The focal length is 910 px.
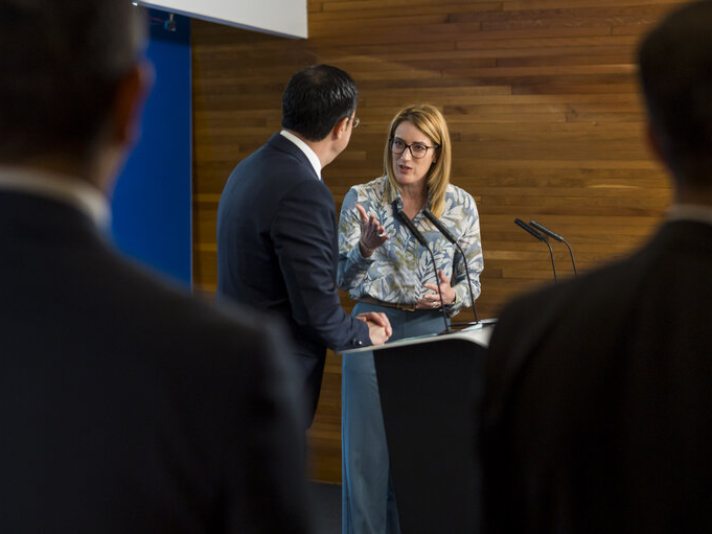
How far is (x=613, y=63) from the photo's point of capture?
4.42 meters

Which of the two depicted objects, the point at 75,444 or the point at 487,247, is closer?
the point at 75,444

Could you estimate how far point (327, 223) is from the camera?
9.21ft

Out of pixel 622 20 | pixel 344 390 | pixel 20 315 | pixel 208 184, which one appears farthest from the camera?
pixel 208 184

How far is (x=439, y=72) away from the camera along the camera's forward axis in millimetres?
4755

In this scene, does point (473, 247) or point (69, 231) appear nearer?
point (69, 231)

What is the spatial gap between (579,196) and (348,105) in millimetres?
1923

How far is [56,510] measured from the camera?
71cm

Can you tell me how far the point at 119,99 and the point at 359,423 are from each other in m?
2.84

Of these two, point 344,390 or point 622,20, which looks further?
point 622,20

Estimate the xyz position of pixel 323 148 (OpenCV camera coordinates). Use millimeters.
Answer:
(-106, -385, 2962)

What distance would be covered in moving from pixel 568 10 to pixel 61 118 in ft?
13.5

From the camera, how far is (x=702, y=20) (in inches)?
36.7

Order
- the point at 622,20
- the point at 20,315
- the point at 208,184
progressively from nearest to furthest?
the point at 20,315 → the point at 622,20 → the point at 208,184

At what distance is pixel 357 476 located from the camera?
11.4 ft

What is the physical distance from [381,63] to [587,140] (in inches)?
45.9

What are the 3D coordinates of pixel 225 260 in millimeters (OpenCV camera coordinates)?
(-413, -20, 2870)

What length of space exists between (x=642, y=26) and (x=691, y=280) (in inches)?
149

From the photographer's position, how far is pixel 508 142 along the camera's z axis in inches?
183

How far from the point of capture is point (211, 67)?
521 cm

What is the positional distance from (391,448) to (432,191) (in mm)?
1334

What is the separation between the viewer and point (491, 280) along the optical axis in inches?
185

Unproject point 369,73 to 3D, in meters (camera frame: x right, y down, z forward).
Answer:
(0.07, -1.04, 4.88)
